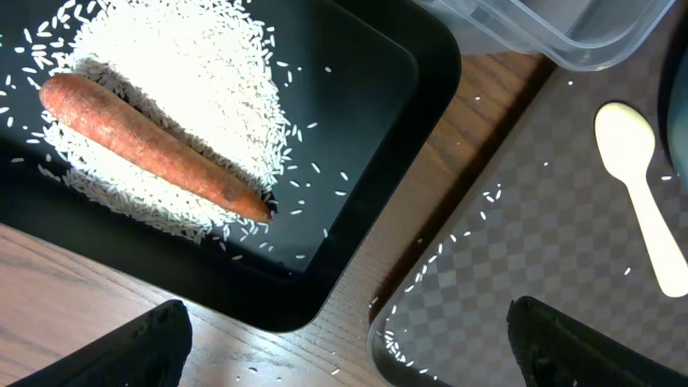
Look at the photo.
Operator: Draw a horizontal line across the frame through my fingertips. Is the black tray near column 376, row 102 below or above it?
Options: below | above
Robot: above
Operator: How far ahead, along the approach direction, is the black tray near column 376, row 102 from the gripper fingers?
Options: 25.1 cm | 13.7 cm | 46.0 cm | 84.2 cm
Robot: 13.7 cm
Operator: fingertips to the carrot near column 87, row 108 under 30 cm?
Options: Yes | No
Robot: Yes
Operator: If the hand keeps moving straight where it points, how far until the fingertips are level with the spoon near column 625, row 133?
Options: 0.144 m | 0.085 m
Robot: 0.144 m
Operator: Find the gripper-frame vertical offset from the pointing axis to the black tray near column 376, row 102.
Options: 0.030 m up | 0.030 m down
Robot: 0.030 m up
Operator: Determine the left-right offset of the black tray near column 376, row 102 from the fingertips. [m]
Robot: 0.018 m to the right.
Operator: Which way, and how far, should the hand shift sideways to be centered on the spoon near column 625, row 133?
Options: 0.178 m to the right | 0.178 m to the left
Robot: 0.178 m to the right
